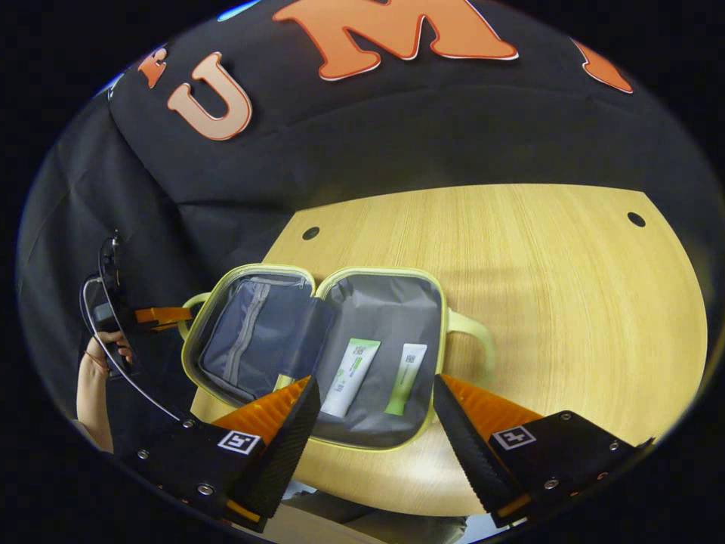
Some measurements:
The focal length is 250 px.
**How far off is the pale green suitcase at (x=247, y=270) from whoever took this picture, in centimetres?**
I'd estimate 49.6 cm.

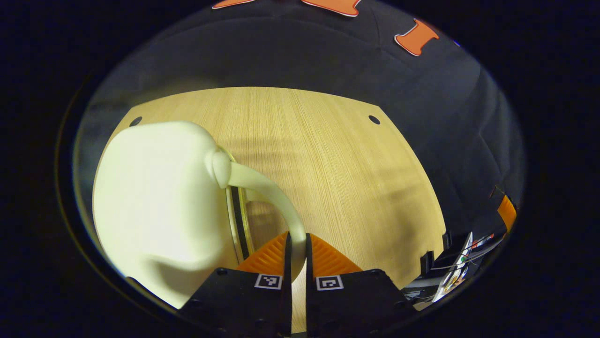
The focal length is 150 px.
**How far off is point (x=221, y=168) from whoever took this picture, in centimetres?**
I'd estimate 11.4 cm.

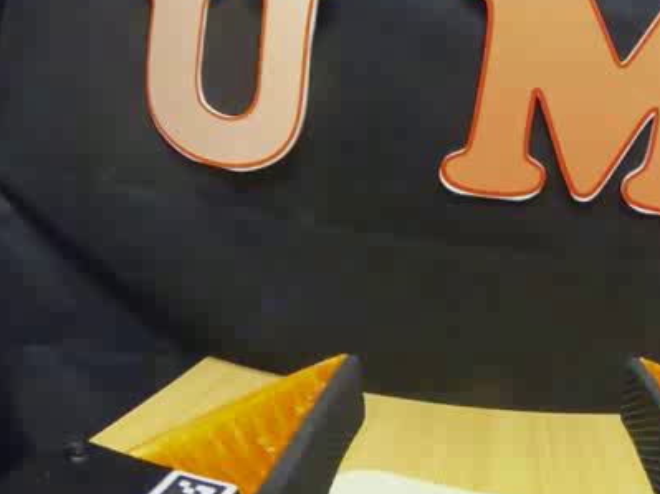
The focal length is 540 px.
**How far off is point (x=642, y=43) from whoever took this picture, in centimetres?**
I'd estimate 44.9 cm.

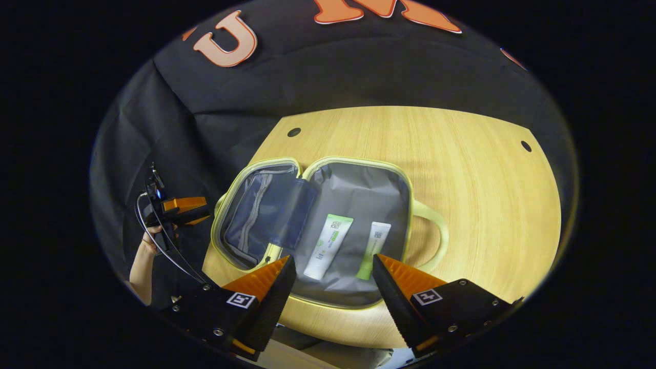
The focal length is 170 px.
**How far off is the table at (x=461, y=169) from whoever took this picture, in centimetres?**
I'd estimate 30.8 cm.

